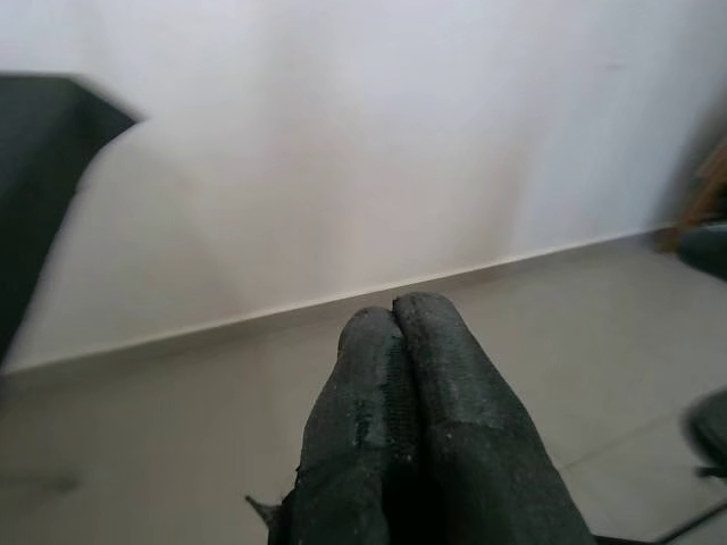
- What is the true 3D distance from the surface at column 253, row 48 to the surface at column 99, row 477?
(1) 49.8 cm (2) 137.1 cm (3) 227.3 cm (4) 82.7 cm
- 4
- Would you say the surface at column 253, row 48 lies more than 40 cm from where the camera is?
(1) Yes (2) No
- 1
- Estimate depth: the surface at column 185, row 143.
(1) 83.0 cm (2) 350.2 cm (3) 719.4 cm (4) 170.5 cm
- 1
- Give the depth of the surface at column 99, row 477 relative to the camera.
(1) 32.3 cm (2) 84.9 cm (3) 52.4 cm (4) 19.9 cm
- 2
